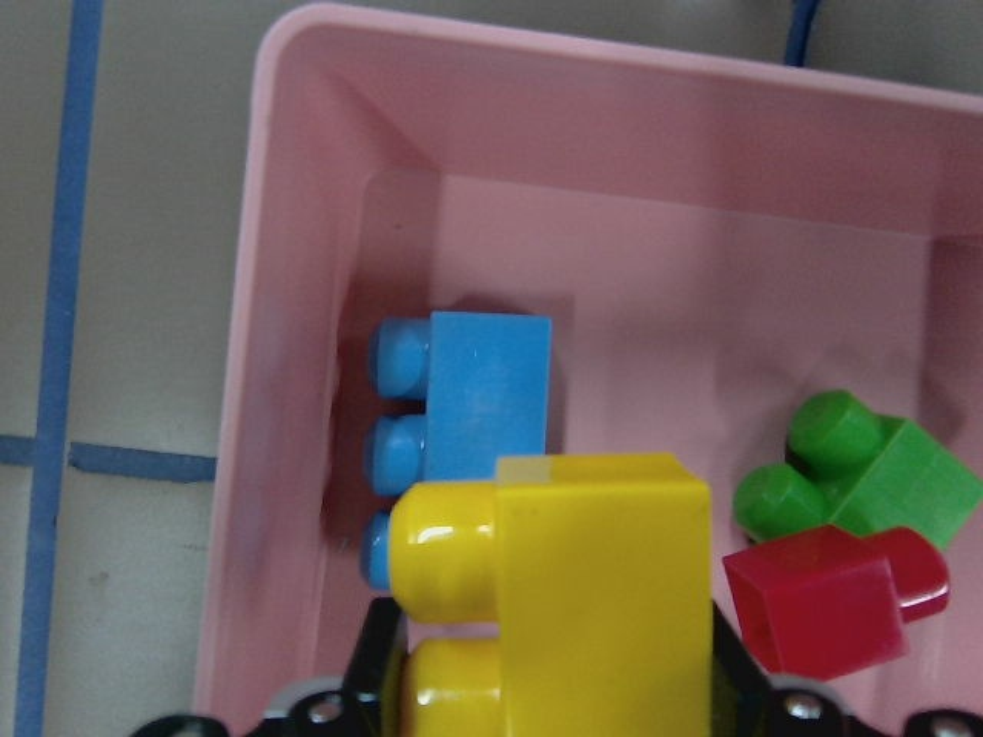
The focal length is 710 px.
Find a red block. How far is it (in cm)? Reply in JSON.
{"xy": [824, 598], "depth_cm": 20.3}
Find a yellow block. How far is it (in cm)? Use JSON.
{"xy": [581, 551], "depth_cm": 12.5}
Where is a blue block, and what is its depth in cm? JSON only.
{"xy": [476, 367], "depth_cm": 22.8}
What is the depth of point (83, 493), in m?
0.257
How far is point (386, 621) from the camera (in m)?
0.140
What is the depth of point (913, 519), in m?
0.236
